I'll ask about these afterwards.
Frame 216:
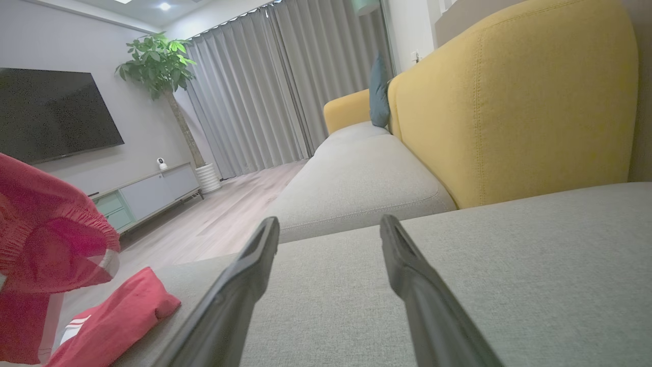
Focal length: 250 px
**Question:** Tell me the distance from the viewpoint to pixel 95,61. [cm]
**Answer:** around 243.6 centimetres

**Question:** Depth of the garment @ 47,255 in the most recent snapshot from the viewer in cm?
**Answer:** around 23.5 centimetres

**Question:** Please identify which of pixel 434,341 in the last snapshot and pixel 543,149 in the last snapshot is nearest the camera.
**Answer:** pixel 434,341 in the last snapshot

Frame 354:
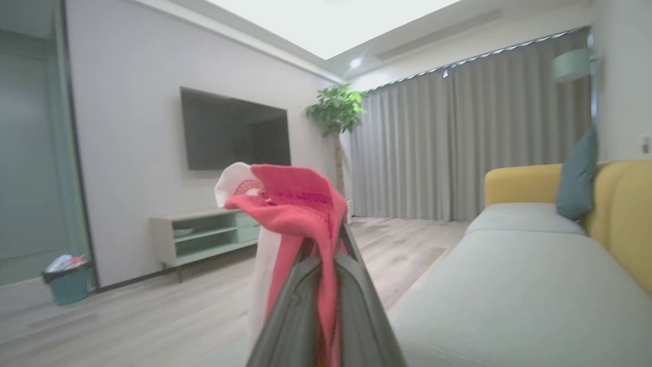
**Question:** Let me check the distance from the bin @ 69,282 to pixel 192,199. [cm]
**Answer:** around 100.8 centimetres

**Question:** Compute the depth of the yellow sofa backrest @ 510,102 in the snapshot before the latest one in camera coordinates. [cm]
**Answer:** around 43.6 centimetres

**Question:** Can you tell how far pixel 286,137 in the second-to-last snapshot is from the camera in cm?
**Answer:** around 376.3 centimetres

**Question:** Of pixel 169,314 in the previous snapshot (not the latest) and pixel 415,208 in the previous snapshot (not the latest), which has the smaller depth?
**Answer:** pixel 169,314 in the previous snapshot (not the latest)

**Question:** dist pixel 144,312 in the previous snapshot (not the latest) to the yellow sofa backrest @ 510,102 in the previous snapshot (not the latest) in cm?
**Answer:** around 65.6 centimetres

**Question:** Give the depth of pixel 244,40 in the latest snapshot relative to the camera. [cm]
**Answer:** around 266.5 centimetres

